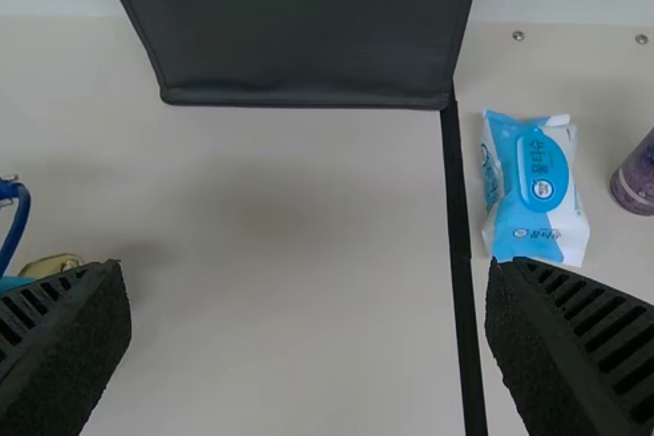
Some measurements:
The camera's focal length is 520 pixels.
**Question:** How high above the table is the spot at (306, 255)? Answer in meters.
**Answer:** It's 0.000 m up.

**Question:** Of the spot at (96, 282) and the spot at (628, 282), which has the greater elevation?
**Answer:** It's the spot at (96, 282).

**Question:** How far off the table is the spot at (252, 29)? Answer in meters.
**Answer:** It's 0.095 m up.

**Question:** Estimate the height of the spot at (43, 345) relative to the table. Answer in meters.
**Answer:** It's 0.353 m up.

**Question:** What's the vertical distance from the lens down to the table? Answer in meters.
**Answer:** It's 0.434 m up.

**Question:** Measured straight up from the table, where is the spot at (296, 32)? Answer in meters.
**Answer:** Its height is 0.091 m.

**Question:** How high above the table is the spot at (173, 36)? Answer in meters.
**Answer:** It's 0.087 m up.

